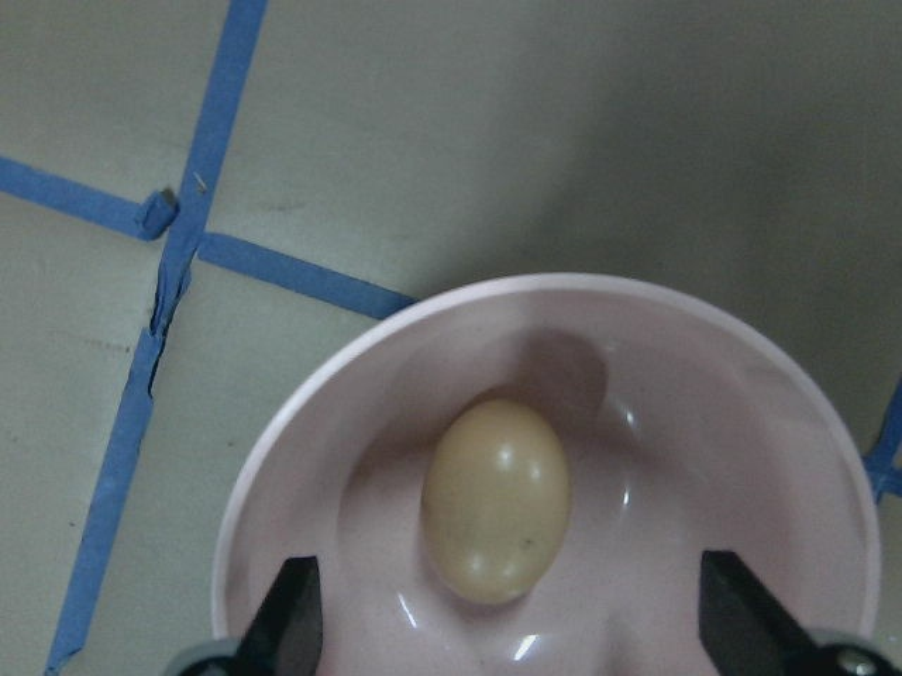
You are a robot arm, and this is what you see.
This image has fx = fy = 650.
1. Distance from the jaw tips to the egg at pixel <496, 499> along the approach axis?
0.011 metres.
